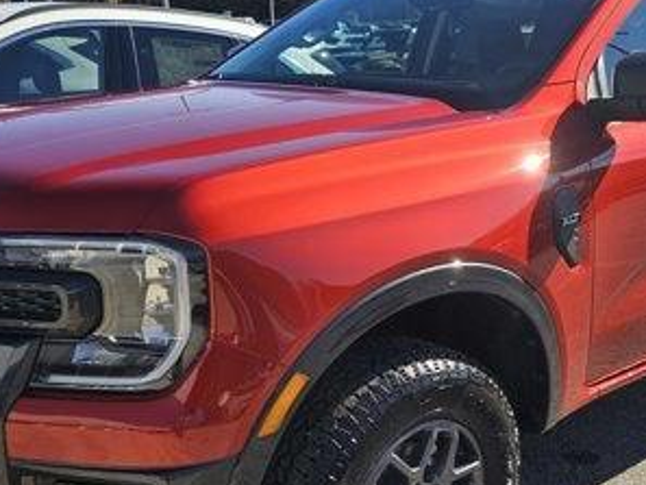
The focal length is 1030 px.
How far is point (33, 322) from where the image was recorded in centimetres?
221

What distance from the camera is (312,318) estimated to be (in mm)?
2276

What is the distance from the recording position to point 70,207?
222 centimetres

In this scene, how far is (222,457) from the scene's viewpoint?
2188 mm

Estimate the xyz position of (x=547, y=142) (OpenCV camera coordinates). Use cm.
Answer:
(63, -28, 285)

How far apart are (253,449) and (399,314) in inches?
24.5

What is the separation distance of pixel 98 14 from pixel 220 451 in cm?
398

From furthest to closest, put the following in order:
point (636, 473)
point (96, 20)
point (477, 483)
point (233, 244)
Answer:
1. point (96, 20)
2. point (636, 473)
3. point (477, 483)
4. point (233, 244)

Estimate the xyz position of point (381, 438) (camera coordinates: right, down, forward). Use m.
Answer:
(0.14, 0.47, 2.43)

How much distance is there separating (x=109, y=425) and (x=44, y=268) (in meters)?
0.35

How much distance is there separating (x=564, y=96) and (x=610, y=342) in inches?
31.0

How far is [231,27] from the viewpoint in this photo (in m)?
6.18

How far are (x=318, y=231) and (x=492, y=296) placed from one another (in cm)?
61

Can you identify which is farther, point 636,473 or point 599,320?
point 636,473

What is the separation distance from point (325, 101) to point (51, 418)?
136 cm

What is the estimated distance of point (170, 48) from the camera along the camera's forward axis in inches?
228

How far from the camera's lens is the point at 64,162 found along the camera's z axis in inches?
94.0

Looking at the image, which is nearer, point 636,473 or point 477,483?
point 477,483

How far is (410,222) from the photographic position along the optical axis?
249 cm

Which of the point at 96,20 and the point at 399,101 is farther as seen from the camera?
the point at 96,20

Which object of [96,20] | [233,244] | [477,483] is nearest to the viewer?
[233,244]

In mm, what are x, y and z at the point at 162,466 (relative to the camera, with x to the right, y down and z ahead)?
(-333, 466, 2153)

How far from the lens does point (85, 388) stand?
218 cm
